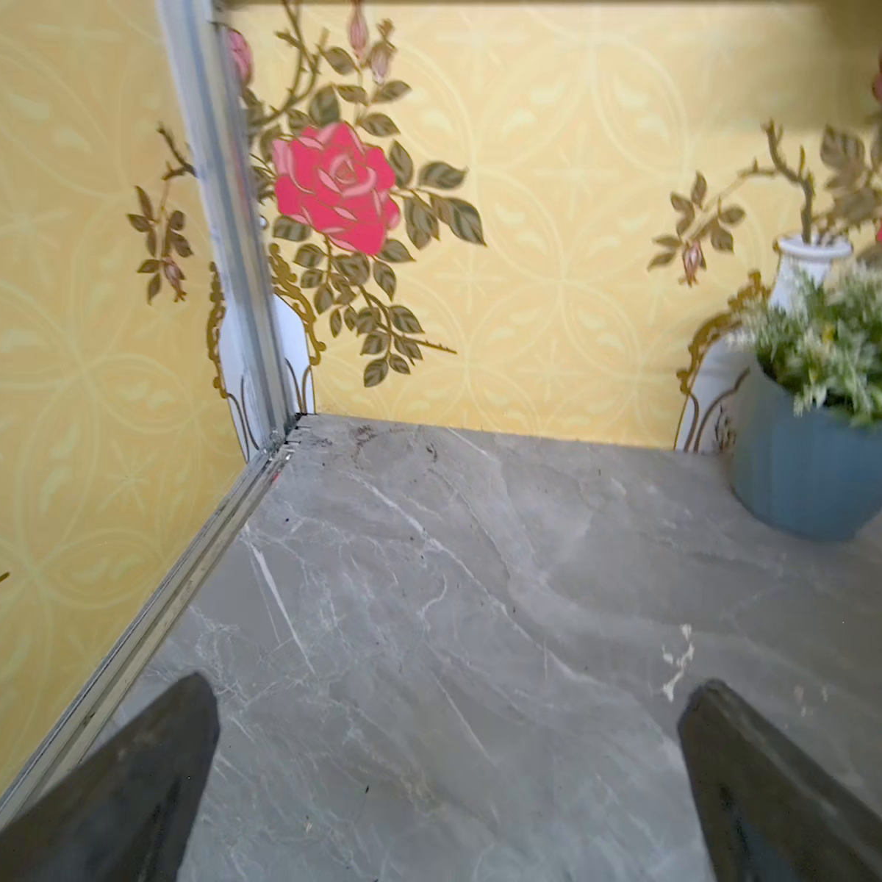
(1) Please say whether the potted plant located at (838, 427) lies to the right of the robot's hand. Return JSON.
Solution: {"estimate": true}
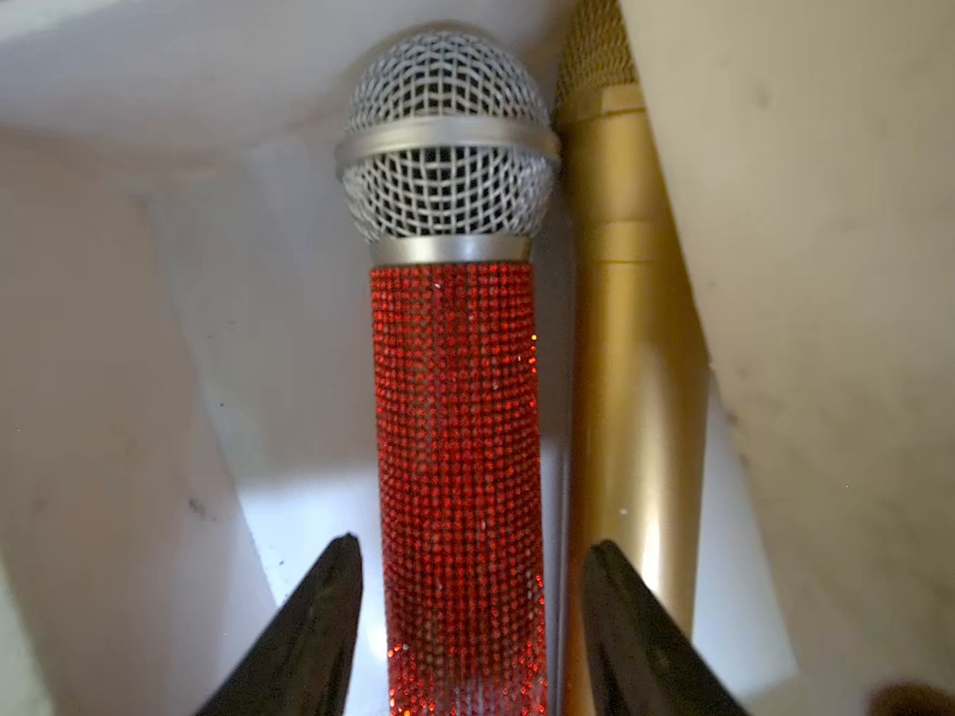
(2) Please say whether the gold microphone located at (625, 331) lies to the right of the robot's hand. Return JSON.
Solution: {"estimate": true}
